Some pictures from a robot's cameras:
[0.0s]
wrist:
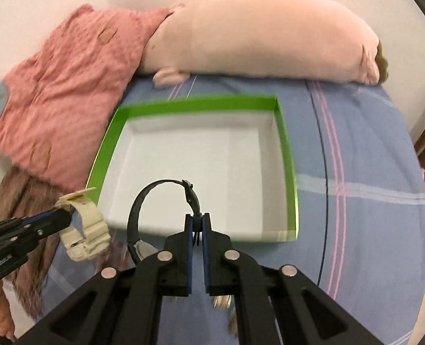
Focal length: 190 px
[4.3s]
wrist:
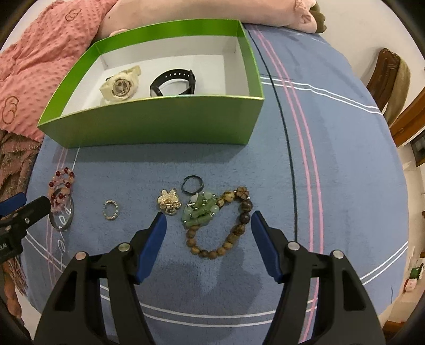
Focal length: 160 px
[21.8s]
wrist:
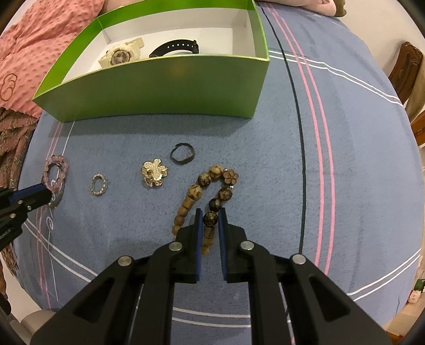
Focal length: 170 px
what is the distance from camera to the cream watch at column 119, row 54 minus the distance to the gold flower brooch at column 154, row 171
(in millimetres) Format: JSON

{"estimate_mm": 26}

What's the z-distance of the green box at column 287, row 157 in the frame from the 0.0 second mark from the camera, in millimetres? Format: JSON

{"estimate_mm": 216}

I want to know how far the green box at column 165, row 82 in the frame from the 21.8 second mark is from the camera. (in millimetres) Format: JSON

{"estimate_mm": 115}

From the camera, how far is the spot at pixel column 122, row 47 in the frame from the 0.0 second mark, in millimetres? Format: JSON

{"estimate_mm": 331}

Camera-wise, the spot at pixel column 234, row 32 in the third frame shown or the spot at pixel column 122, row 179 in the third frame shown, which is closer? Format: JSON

{"estimate": "spot at pixel column 122, row 179 in the third frame shown"}

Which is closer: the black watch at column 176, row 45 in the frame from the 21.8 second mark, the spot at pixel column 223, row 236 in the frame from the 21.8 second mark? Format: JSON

{"estimate": "spot at pixel column 223, row 236 in the frame from the 21.8 second mark"}

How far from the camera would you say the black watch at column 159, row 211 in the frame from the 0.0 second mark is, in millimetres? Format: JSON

{"estimate_mm": 268}

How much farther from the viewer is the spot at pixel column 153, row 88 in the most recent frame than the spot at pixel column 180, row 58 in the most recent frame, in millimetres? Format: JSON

{"estimate_mm": 30}

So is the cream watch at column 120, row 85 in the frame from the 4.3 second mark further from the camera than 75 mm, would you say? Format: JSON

{"estimate": true}

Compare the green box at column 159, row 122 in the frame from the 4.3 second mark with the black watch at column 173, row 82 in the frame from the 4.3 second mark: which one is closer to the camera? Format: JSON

{"estimate": "green box"}

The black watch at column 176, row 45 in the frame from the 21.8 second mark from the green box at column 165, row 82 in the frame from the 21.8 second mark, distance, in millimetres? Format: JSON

{"estimate_mm": 113}

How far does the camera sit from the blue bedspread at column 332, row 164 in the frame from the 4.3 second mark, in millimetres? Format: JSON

{"estimate_mm": 169}

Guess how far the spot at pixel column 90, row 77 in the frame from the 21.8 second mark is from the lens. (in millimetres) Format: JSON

{"estimate_mm": 98}

